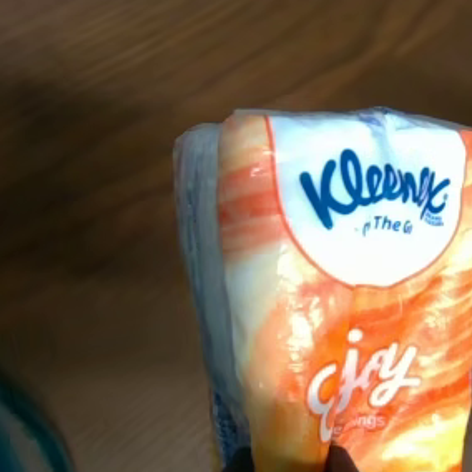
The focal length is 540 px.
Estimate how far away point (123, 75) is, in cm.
28.5
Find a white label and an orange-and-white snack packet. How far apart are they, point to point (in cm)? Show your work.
White label: pixel (369, 163), depth ≈ 8.5 cm
Orange-and-white snack packet: pixel (333, 198), depth ≈ 8.3 cm
Offset in the image plane ≈ 0.9 cm
Depth offset = 8.5 − 8.3 = 0.2 cm
Straight-line distance = √(offset in the image plane² + depth offset²) = √(0.9² + 0.2²) = 0.9 cm
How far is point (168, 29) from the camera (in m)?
0.299
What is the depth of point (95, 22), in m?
0.289
